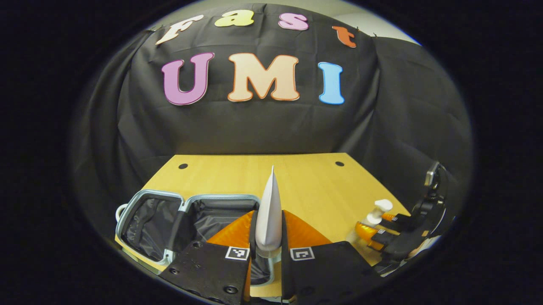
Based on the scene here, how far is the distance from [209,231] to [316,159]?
655 mm

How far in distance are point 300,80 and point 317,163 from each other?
50.8 centimetres

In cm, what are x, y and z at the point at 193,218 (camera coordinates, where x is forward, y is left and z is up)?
(31.4, 22.9, -21.6)

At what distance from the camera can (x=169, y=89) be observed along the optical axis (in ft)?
1.606

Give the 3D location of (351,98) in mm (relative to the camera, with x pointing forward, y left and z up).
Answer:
(654, -493, 390)

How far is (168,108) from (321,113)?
2.830 feet

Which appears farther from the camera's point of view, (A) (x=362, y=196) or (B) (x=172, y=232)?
(A) (x=362, y=196)

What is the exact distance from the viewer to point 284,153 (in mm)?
801

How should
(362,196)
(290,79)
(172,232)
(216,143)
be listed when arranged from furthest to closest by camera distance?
(216,143)
(290,79)
(362,196)
(172,232)

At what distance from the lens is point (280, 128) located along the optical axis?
711mm

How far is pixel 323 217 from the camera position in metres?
0.373

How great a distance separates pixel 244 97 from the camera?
59.8cm

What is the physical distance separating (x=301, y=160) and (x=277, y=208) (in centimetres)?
63.5

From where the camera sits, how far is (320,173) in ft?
1.997

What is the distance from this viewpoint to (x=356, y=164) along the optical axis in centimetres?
68.9

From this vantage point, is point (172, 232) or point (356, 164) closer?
point (172, 232)

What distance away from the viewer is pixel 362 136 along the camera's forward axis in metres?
0.759
